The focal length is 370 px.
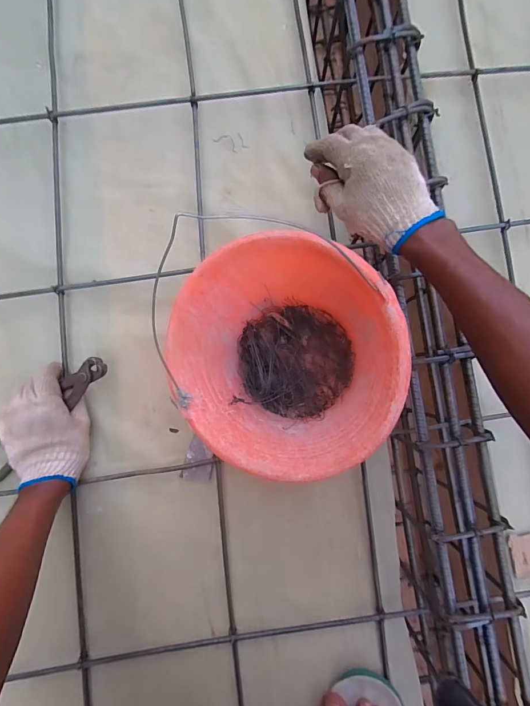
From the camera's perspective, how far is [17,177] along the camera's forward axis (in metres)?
0.54

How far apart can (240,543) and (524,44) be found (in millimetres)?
843

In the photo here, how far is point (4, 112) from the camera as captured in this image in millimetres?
564

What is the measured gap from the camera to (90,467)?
1.658 ft

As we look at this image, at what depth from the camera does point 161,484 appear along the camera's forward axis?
0.52 metres

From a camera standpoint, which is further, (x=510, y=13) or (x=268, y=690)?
(x=510, y=13)

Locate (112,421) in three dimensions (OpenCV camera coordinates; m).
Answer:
(-0.214, 0.097, 0.524)

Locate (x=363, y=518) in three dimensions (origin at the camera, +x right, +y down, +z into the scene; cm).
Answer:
(13.4, 22.6, 50.4)

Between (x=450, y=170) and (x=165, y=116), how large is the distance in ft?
1.39

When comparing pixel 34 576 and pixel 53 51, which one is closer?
pixel 34 576

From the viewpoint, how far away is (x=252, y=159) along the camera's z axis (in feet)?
1.83

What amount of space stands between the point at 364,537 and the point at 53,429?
42.5 centimetres

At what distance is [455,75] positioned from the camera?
53.5 centimetres

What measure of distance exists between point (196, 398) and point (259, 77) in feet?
1.60

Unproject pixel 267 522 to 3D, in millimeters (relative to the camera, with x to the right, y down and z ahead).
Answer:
(4, 235, 513)

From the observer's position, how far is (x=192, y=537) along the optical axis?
0.51 m

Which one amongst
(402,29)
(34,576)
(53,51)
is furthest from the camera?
(53,51)

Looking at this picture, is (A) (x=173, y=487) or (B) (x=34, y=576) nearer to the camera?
(B) (x=34, y=576)

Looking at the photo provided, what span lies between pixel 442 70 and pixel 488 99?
7.9 cm

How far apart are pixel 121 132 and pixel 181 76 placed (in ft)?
0.42

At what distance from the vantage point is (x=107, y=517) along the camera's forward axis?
0.51 m

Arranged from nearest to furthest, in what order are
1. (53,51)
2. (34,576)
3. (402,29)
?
(34,576), (402,29), (53,51)

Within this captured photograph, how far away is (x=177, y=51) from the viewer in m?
0.57
